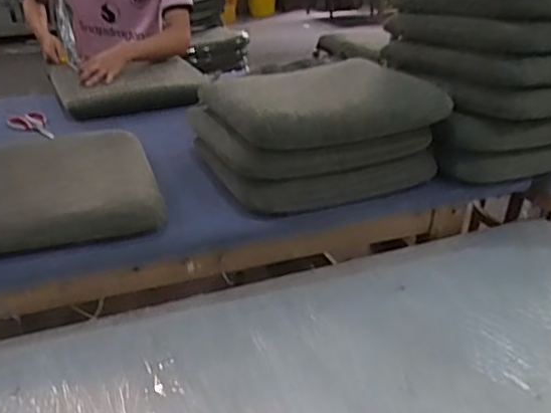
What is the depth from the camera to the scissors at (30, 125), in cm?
167.6
